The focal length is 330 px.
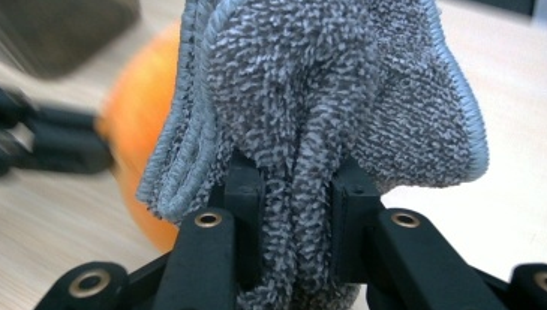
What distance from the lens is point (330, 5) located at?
0.247ft

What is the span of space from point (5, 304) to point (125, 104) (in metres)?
0.14

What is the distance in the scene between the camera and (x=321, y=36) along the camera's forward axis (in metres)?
0.08

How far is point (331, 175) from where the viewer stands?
0.08 metres

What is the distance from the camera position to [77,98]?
10.33 inches

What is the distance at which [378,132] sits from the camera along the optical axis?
0.09 m

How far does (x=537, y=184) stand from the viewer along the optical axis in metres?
0.25

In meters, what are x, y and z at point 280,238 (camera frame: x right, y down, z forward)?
(0.002, 0.021, 0.081)

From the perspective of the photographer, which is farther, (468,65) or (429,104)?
(468,65)

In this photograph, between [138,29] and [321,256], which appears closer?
[321,256]

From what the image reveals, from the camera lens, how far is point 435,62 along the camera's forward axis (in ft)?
0.29

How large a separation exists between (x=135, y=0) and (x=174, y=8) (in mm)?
47

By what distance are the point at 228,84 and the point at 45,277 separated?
191 millimetres

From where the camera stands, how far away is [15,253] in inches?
7.66

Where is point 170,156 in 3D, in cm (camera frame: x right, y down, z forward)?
(-3.1, 0.0, 9.6)

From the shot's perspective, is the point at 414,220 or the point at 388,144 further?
the point at 388,144

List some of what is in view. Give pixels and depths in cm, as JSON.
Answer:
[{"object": "bunched grey cloth", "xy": [331, 72], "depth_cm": 8.0}]

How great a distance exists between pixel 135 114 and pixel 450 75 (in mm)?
117
